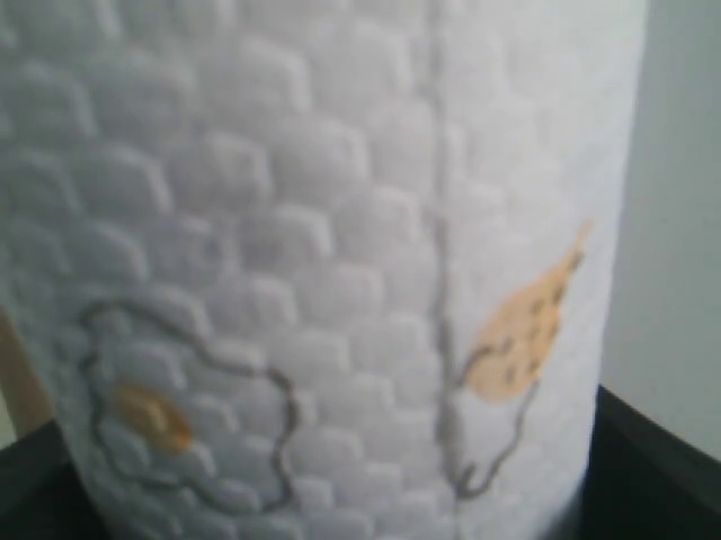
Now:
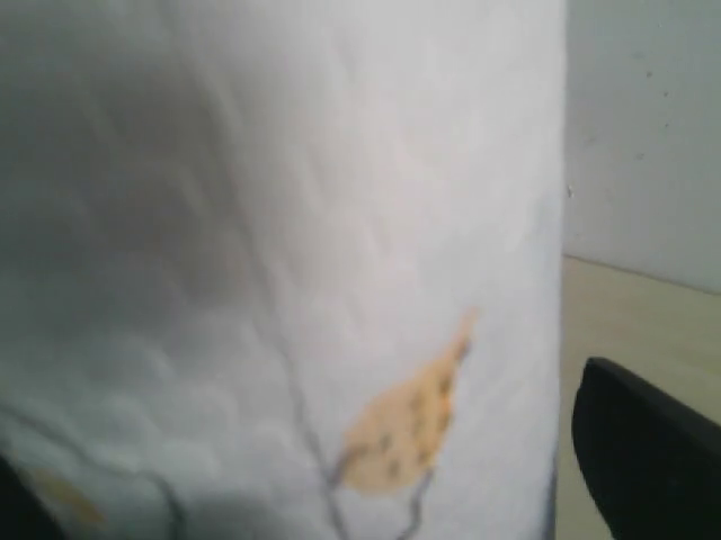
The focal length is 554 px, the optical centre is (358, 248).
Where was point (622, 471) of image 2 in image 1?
on the gripper
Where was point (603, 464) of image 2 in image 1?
on the gripper
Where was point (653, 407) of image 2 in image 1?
on the gripper
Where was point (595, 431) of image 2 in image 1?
on the gripper
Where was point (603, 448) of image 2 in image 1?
on the gripper
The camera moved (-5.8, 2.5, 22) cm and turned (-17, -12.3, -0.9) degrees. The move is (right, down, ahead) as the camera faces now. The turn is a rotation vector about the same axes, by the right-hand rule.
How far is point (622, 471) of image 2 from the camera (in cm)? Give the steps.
In image 1: it moves with the camera, so can't triangulate
Depth by eye ≈ 10.3 cm
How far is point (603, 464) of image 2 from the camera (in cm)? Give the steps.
In image 1: it moves with the camera, so can't triangulate
Depth by eye ≈ 10.9 cm
